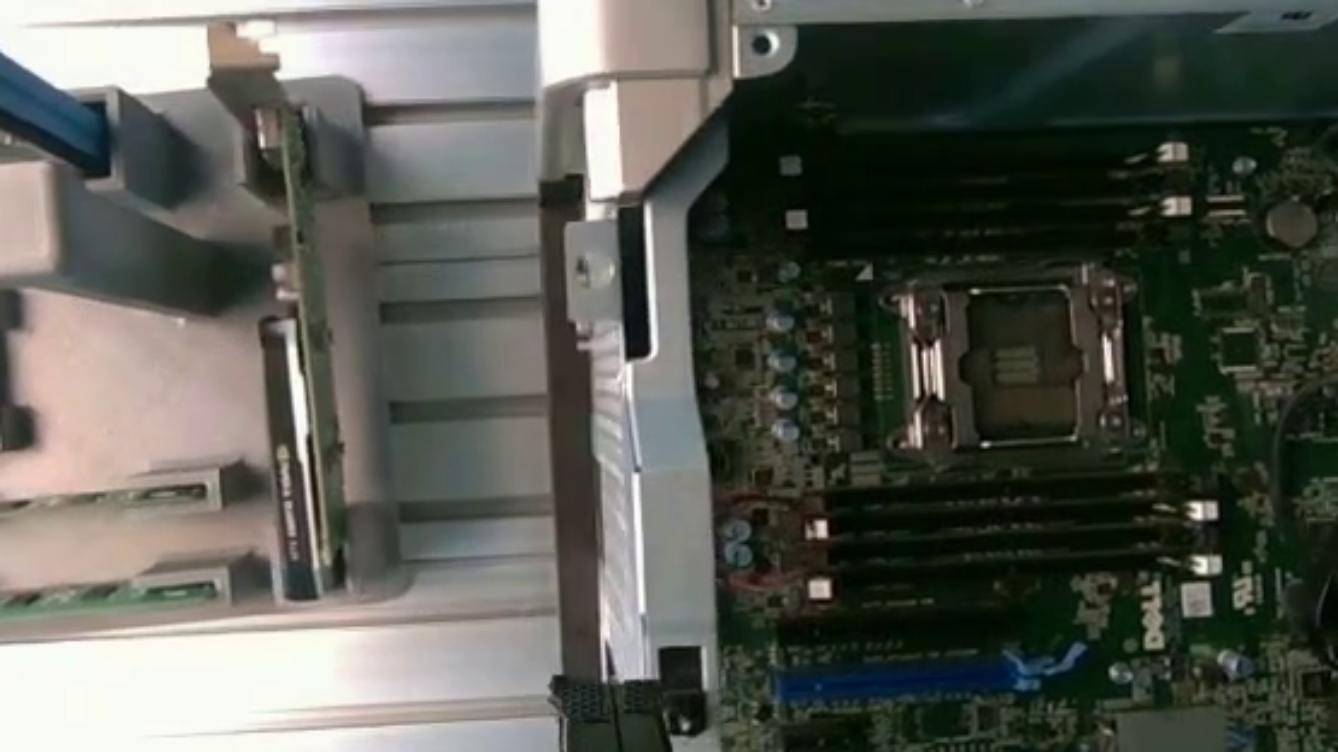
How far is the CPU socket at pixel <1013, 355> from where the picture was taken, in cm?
36.5 cm

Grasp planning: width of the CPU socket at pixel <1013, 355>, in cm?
8.5 cm

